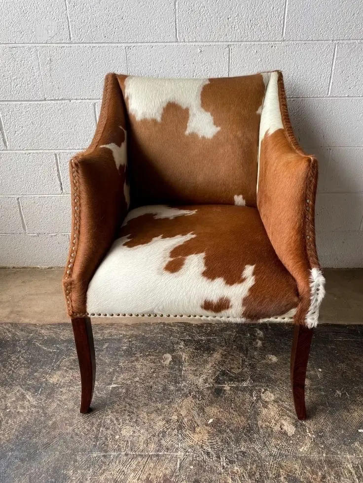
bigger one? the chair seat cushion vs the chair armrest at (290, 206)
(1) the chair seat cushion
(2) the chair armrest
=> 2
